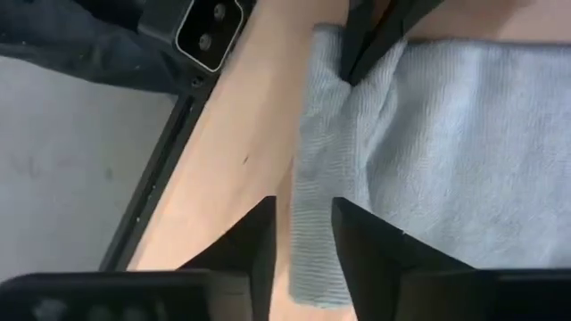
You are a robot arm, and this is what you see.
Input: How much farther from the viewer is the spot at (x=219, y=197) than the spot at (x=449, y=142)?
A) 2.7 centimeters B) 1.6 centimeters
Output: A
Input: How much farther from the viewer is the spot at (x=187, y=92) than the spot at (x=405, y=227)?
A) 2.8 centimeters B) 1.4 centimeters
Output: A
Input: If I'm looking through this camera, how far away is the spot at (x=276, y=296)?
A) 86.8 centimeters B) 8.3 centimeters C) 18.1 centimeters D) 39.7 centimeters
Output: C
